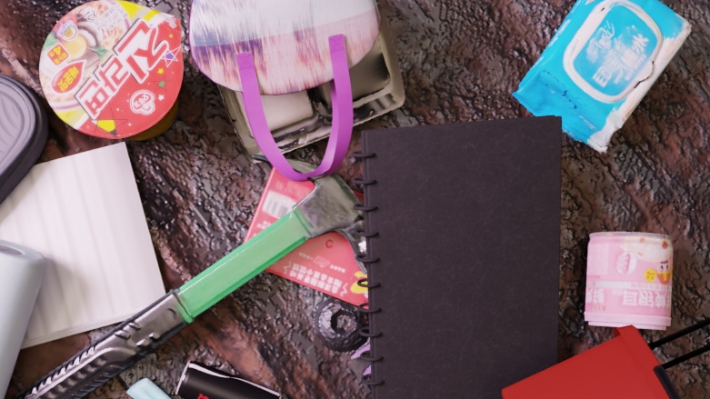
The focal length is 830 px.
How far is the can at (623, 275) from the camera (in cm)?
68.7
